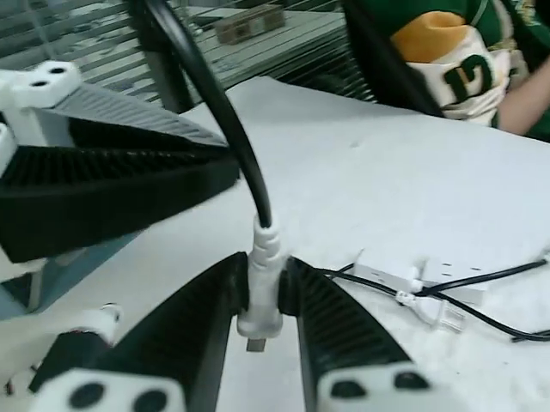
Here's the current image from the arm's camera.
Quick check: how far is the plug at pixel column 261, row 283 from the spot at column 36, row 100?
10.2 cm

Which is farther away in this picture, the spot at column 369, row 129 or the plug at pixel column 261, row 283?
the spot at column 369, row 129

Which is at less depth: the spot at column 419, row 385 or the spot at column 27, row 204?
the spot at column 419, row 385

